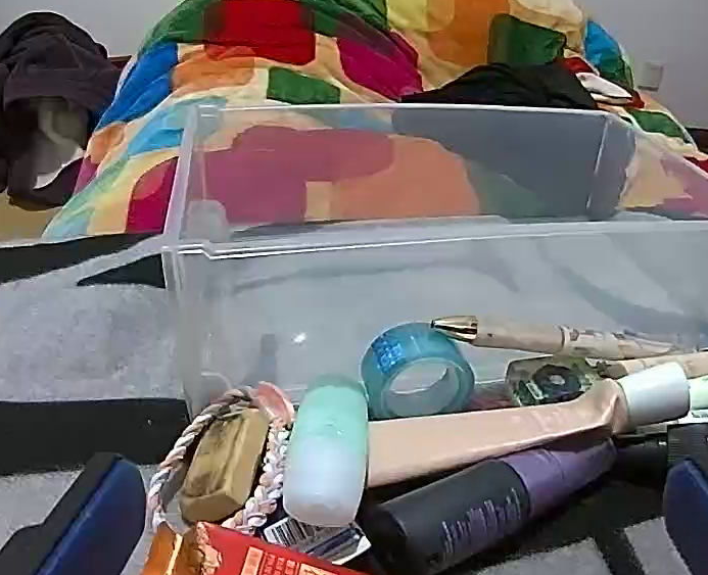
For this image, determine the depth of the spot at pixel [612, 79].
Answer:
101.6 centimeters
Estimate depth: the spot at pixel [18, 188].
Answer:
89.8 centimeters
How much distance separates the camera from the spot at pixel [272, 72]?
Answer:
78.6 centimeters
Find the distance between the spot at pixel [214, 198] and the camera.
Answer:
35.1 centimeters
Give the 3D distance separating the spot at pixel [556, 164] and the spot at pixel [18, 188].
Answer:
85.0 centimeters
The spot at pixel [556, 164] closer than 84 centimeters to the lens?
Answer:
Yes
